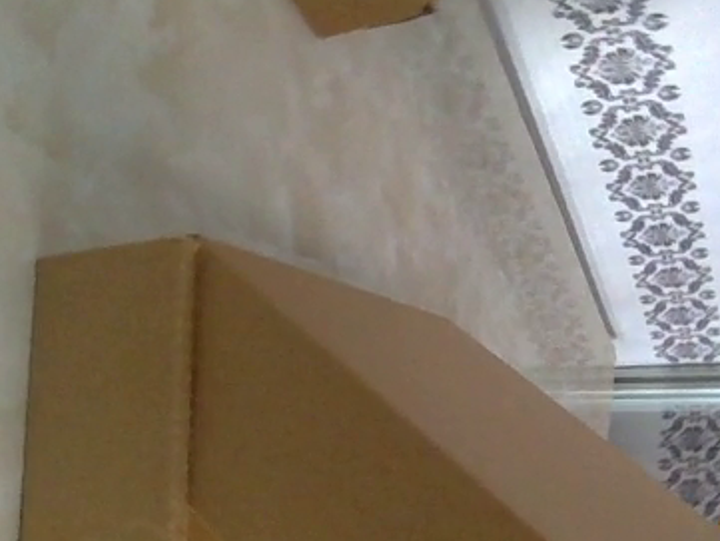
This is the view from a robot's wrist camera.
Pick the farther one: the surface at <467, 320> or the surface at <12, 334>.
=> The surface at <467, 320>.
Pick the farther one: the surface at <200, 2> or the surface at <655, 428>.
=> The surface at <655, 428>.
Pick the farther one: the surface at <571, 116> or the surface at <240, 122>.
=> The surface at <571, 116>.
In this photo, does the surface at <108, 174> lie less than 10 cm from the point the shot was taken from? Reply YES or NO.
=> NO.
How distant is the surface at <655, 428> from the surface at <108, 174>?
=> 71.7 cm.
